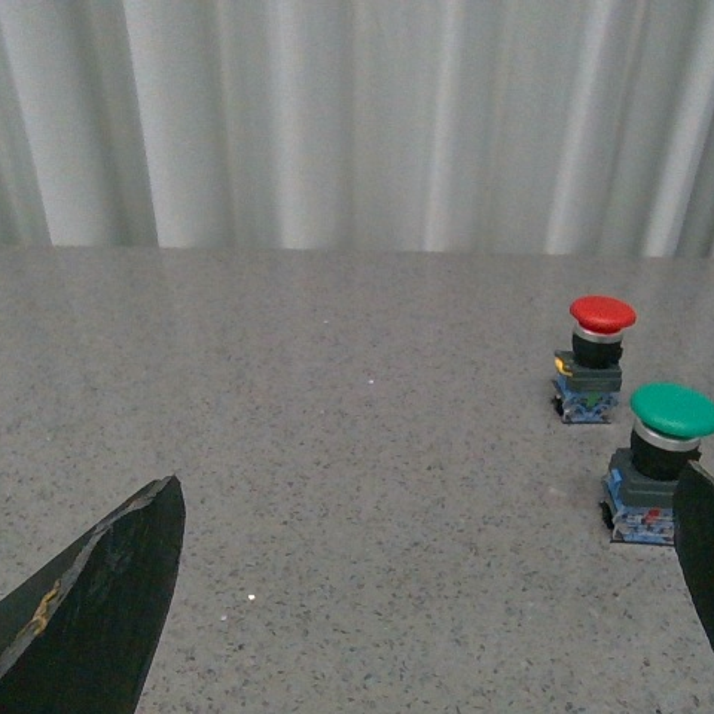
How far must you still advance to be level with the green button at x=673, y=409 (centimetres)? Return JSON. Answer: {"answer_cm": 14.0}
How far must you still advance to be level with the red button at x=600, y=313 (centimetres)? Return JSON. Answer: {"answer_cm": 24.5}
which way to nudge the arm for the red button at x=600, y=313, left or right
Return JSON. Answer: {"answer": "right"}
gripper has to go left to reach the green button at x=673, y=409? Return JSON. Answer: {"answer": false}
